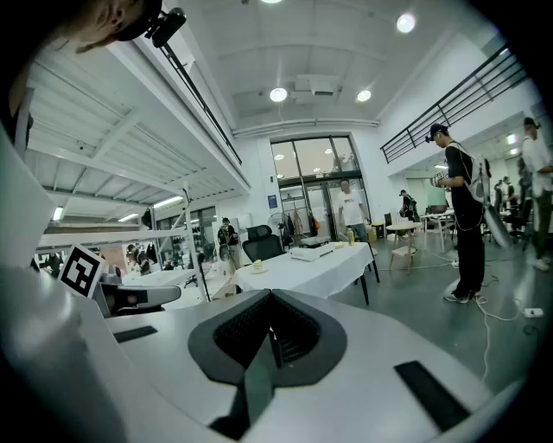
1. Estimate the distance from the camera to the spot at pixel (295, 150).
15.8 feet.
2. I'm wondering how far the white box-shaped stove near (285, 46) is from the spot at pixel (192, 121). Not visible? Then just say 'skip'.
skip
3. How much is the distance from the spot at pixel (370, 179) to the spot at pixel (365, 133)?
7.3 feet.
